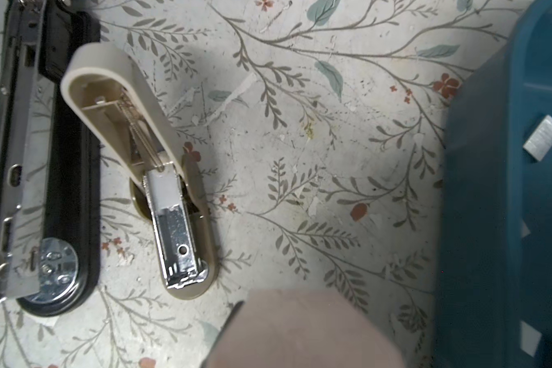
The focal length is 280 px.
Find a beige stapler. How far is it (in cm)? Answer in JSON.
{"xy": [105, 89], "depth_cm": 9.5}
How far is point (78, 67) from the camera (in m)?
0.088
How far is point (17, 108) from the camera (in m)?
0.127
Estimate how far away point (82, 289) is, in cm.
13.6
